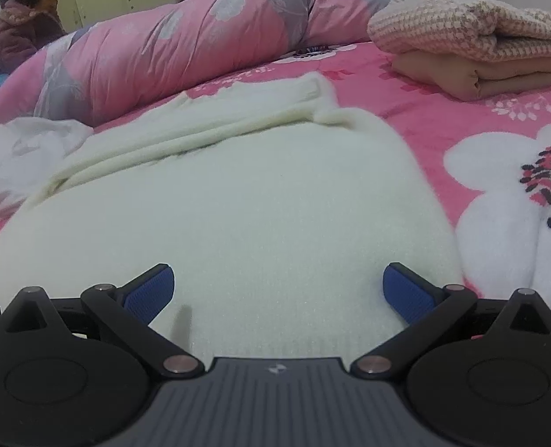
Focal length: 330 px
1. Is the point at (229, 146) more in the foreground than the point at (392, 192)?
Nope.
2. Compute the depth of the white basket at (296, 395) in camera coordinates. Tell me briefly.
This image doesn't seem to have a white basket in it.
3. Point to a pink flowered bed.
(535, 200)
